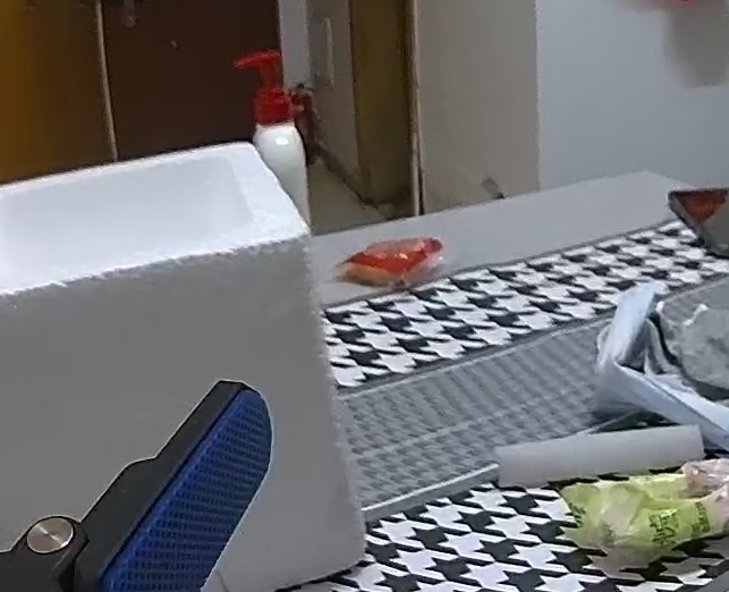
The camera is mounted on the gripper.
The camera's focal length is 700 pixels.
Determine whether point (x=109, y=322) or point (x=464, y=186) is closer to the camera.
Point (x=109, y=322).
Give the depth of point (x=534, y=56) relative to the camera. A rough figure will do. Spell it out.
Five feet.
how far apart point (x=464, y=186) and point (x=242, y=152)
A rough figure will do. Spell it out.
Six feet.
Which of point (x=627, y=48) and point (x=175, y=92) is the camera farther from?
Point (x=175, y=92).
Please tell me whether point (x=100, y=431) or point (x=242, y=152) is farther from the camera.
Point (x=242, y=152).
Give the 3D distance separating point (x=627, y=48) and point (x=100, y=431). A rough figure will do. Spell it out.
Five feet.
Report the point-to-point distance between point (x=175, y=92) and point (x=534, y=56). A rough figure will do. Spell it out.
Nine feet.
